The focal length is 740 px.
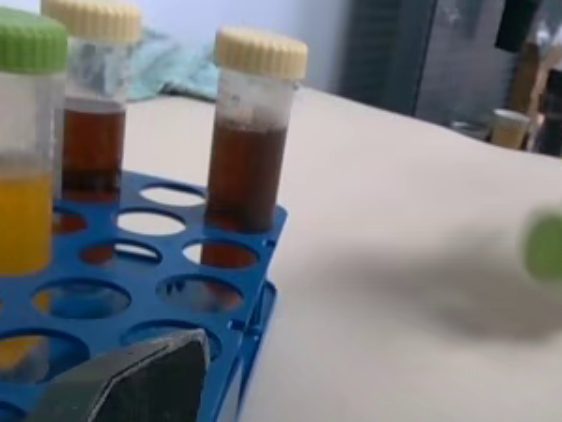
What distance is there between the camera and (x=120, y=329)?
0.21 metres

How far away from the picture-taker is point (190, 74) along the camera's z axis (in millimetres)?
717

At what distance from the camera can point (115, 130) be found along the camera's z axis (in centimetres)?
28.9

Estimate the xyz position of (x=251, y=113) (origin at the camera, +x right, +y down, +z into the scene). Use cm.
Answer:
(-1.0, -3.5, 27.7)

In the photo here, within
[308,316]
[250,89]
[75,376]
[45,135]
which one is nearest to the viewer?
[75,376]

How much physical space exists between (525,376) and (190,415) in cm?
23.2

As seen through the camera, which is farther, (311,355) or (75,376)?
(311,355)

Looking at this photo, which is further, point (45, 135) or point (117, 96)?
point (117, 96)

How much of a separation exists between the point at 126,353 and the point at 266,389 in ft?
0.60

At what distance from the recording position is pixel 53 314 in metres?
0.22

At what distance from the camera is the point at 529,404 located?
10.80 inches

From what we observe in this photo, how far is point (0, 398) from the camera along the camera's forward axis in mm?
172

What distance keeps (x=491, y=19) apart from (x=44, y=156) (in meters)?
1.26

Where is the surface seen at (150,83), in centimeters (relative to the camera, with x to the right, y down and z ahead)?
(-11.0, -10.9, 68.2)

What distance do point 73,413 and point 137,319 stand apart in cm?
14.4

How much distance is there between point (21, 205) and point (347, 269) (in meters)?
0.18

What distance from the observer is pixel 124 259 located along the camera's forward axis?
26.2 centimetres

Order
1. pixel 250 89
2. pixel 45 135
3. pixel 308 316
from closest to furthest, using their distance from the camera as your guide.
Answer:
pixel 45 135 < pixel 250 89 < pixel 308 316

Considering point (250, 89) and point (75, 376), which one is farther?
point (250, 89)

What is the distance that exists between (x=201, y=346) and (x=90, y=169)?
0.20 m

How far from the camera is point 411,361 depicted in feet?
0.97

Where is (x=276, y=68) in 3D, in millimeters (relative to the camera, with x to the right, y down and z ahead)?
(-1, -50, 271)

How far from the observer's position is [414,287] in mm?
364
